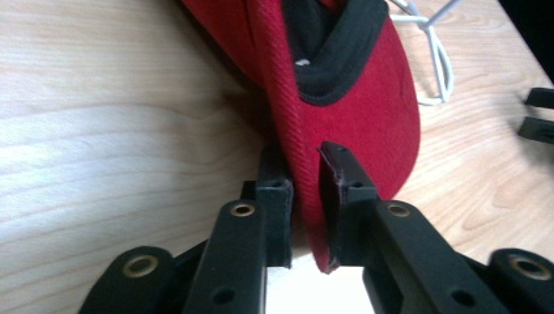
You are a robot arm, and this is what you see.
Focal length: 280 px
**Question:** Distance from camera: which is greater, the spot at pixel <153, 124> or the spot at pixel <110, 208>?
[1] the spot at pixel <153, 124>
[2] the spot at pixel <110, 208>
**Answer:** [1]

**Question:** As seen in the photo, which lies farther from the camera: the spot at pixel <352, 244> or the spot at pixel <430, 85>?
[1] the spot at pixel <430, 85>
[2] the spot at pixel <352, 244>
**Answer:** [1]

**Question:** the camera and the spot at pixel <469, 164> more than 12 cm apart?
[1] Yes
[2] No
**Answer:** [1]

